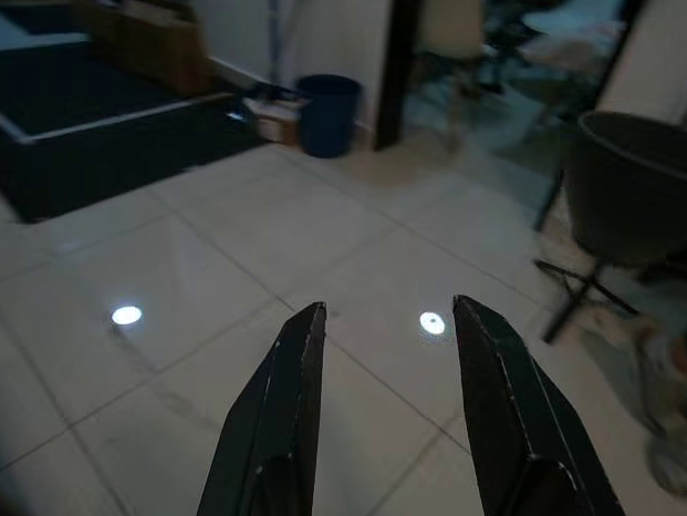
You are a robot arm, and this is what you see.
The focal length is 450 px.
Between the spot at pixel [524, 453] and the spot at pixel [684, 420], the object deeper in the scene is the spot at pixel [684, 420].
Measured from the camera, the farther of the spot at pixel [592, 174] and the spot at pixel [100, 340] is the spot at pixel [100, 340].
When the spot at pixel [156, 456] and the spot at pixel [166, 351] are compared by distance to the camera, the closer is the spot at pixel [156, 456].
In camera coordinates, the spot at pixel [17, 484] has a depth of 32.0 inches.
